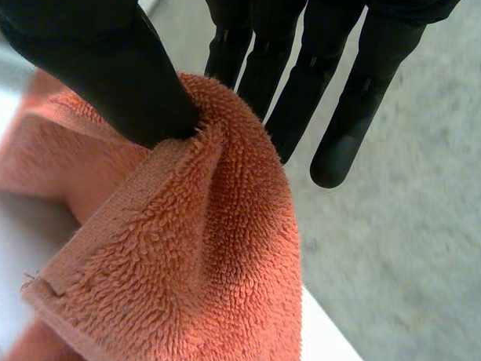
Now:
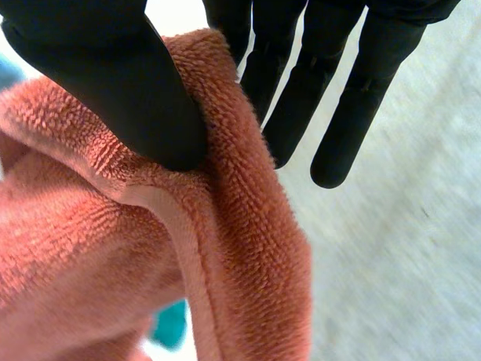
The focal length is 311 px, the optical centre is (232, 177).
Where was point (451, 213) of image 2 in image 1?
[427, 81]
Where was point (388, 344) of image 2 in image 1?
[317, 194]
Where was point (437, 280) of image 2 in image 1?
[384, 144]
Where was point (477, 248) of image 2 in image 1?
[435, 120]
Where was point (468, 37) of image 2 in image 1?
out of view
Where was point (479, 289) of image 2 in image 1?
[418, 158]
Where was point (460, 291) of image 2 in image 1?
[401, 157]
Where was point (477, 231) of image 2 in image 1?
[443, 103]
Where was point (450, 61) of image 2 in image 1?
out of view
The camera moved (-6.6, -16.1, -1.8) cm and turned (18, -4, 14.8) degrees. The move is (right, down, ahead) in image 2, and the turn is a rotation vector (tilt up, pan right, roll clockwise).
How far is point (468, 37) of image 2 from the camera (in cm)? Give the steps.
Same point in image 1: out of view, so can't triangulate
Estimated depth ~ 63.9 cm
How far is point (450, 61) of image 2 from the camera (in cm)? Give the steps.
Same point in image 1: out of view, so can't triangulate
Estimated depth ~ 64.9 cm
